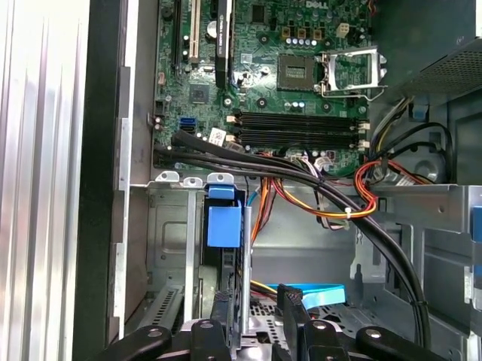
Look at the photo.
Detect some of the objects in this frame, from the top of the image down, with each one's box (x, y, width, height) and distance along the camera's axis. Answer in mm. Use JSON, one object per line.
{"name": "green motherboard", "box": [153, 0, 217, 175], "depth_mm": 344}
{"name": "blue plastic latch", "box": [412, 105, 17, 16], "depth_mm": 359}
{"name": "black cable bundle", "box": [370, 123, 86, 60], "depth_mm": 345}
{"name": "black cable bundle", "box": [156, 131, 275, 217], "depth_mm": 264}
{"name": "orange and yellow wire", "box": [270, 161, 158, 58], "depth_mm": 273}
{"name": "orange and yellow wire", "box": [251, 178, 19, 66], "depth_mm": 280}
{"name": "blue plastic latch", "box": [208, 185, 27, 15], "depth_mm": 190}
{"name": "blue plastic latch", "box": [207, 205, 35, 42], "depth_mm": 193}
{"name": "blue plastic latch", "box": [471, 206, 11, 37], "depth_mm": 195}

